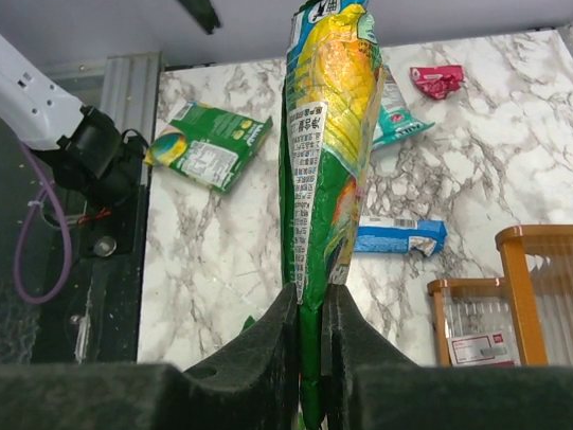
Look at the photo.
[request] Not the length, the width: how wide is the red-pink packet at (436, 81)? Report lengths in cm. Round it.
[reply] 8 cm
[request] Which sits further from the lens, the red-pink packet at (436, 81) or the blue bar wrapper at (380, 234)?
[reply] the red-pink packet
